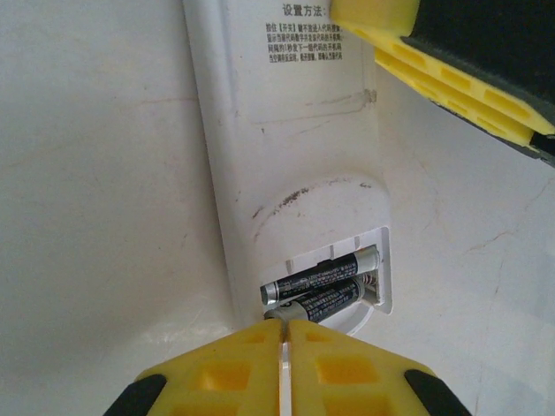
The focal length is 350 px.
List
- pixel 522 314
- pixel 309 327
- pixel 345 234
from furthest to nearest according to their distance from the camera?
pixel 522 314 → pixel 345 234 → pixel 309 327

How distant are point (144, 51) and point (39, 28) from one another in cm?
2.2

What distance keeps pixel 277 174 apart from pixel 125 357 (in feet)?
0.223

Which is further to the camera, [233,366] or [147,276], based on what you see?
[147,276]

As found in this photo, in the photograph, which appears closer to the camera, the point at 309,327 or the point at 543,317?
the point at 309,327

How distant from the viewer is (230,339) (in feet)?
0.256

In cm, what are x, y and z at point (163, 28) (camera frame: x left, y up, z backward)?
(2.9, 4.6, -8.8)

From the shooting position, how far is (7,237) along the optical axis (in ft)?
0.263

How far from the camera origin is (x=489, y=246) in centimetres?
18.5

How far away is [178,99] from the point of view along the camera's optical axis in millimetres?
93

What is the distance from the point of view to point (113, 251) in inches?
3.62

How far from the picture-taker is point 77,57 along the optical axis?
0.080 metres

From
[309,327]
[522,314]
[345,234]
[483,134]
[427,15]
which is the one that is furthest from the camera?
[522,314]

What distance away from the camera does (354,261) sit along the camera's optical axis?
0.110m

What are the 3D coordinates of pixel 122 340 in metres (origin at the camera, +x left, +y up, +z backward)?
(0.044, -0.037, -0.098)

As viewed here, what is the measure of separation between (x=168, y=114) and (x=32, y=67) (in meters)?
0.031

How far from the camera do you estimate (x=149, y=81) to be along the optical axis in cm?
8.9

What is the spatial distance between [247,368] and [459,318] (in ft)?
0.511

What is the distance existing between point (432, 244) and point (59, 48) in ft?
0.511

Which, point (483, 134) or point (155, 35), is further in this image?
point (483, 134)

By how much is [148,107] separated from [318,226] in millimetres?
56

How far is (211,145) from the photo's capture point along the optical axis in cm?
8.9

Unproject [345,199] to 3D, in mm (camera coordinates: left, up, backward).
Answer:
(-20, 3, -104)
